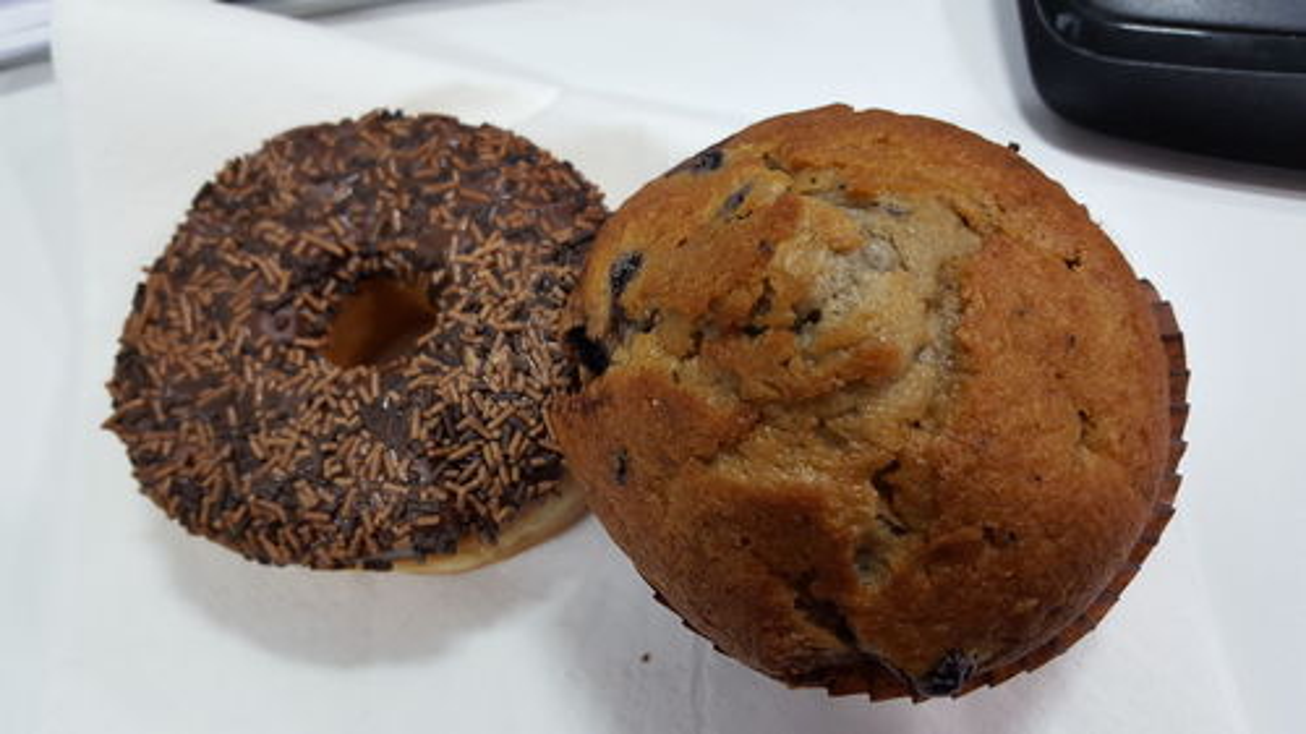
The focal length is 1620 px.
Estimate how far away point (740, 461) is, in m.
0.22
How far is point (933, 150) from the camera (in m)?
0.24
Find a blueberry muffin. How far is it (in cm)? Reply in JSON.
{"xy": [871, 400], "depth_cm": 21.8}
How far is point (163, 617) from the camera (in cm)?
29.0
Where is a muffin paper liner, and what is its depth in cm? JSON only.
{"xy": [1108, 594], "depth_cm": 24.6}
